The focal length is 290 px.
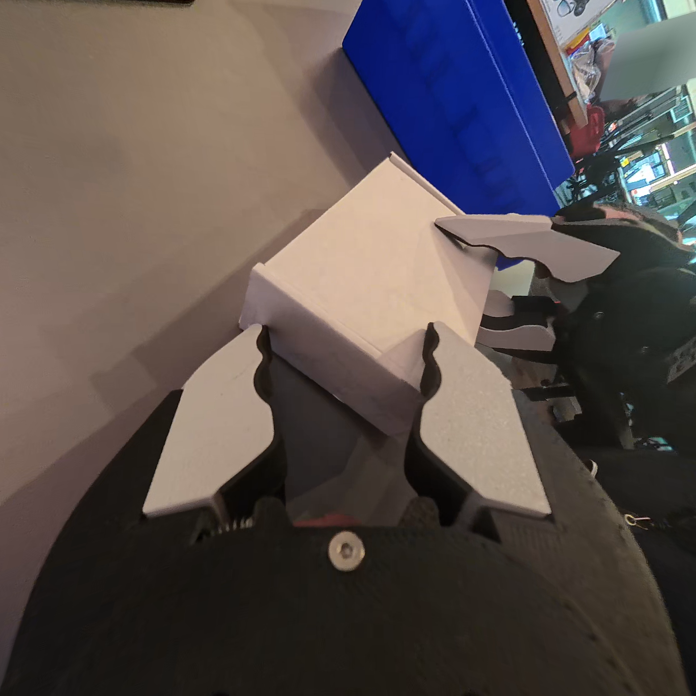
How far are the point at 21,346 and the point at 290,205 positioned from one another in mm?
157

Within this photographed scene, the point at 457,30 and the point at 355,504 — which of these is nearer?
the point at 355,504

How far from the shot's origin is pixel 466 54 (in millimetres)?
243

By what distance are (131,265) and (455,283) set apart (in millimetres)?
167

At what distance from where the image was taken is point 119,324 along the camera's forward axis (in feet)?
0.410

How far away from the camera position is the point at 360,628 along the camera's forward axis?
0.041m

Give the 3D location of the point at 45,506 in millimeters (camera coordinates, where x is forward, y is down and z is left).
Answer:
(100, 54, 103)

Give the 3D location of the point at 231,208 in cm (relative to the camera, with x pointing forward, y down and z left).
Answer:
(17.2, -8.2, 6.9)

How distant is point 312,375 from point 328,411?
3.3cm

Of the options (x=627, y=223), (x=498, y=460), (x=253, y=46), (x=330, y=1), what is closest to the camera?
(x=498, y=460)

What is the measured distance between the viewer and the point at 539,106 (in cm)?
37.9

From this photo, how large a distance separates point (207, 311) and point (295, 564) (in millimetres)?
132

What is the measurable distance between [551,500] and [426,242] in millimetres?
149

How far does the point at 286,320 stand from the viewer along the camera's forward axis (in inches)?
5.14

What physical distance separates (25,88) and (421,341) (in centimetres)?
20.3

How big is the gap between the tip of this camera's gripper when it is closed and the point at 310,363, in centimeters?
2.9

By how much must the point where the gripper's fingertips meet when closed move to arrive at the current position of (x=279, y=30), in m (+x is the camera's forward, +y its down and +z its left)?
(0.094, -0.247, 0.056)

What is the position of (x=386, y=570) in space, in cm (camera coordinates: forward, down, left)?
(4.7, 3.6, -0.6)

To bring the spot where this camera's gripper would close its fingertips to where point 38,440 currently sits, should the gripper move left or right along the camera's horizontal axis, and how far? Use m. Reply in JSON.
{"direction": "left", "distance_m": 0.109}

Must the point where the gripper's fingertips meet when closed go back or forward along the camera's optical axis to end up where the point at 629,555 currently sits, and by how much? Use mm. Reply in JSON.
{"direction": "back", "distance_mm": 91}

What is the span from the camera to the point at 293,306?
0.121 metres

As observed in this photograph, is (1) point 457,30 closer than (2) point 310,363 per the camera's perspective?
No

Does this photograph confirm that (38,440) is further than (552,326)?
No

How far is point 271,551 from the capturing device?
0.049m

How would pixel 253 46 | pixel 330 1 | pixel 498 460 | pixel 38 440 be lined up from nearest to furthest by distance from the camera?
1. pixel 498 460
2. pixel 38 440
3. pixel 253 46
4. pixel 330 1

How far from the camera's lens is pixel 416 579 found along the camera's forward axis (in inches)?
1.80

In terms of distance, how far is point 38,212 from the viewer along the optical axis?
0.117 m
